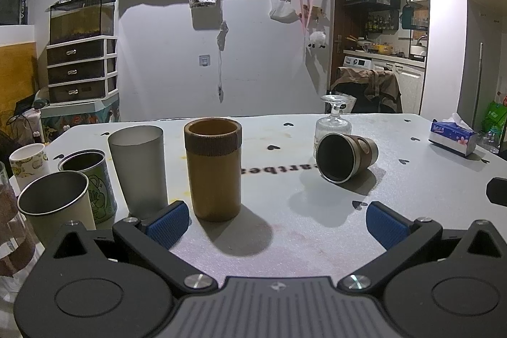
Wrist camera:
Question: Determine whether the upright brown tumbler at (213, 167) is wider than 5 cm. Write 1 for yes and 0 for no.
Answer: 1

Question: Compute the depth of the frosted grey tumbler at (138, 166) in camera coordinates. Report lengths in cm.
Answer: 30.2 cm

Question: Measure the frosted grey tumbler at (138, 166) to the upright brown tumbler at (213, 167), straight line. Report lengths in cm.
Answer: 9.7 cm

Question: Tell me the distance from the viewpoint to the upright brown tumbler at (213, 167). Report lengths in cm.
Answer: 31.2 cm

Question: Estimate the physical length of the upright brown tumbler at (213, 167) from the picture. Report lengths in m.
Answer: 0.139 m

